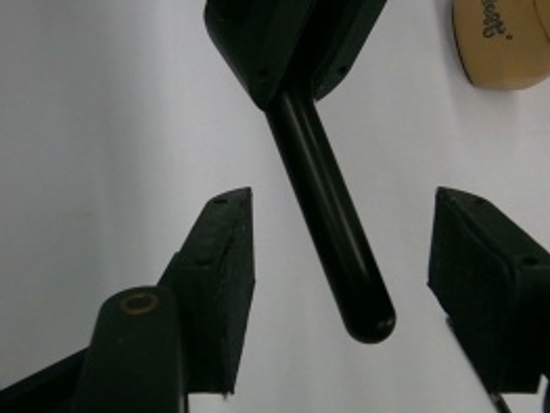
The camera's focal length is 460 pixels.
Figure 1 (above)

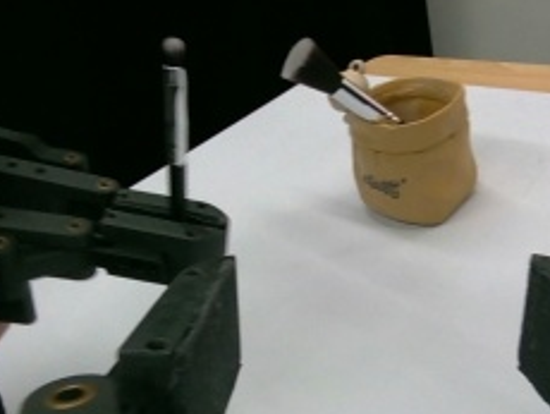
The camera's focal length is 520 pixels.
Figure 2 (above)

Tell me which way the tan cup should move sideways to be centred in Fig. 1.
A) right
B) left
B) left
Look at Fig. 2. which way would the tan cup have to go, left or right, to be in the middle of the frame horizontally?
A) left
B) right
A) left
